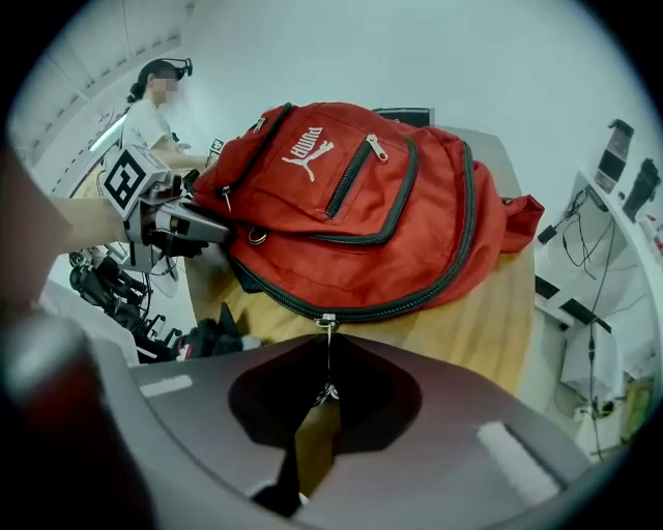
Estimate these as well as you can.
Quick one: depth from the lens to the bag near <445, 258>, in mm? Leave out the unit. 119
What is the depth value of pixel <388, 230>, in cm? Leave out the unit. 15.1
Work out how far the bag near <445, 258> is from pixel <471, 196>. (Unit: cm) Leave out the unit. 7.1
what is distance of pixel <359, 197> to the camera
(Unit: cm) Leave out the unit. 17.2
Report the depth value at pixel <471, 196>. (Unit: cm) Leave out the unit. 11.6
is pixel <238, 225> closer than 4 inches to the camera No
